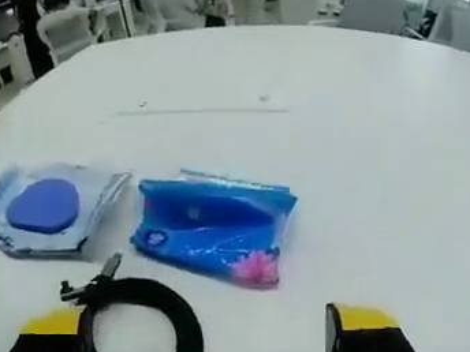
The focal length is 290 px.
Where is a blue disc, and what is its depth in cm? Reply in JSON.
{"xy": [45, 206], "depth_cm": 29.1}
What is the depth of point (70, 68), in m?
0.780
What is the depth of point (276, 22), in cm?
253.4
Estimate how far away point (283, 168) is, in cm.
30.3
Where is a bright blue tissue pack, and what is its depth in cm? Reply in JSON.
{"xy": [209, 227], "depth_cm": 23.9}
